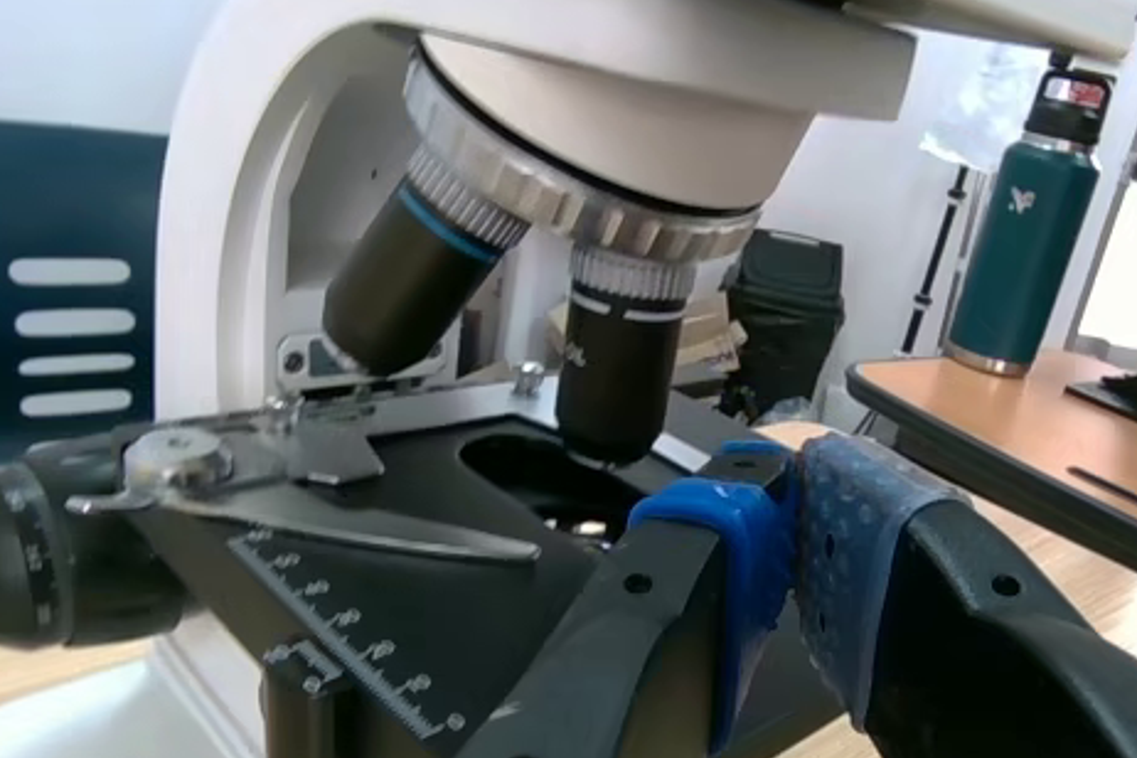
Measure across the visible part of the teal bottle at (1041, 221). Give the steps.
True size ≈ 9.1 cm
Edge pixels: (993, 205), (1077, 233)
Size in the image = √((1077 − 993)² + (233 − 205)²) = 89 px
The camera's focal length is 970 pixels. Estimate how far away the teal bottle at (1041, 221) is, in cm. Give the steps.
Distance from the camera = focal length × true size ÷ size in the image = 970 × 9.1 ÷ 89 = 99.2 cm
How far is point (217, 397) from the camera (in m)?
0.23
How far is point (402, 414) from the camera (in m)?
0.22
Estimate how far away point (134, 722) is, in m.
0.28
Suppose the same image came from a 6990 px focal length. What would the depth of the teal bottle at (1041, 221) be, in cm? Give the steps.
Distance from the camera = focal length × true size ÷ size in the image = 6990 × 9.1 ÷ 89 = 714.7 cm
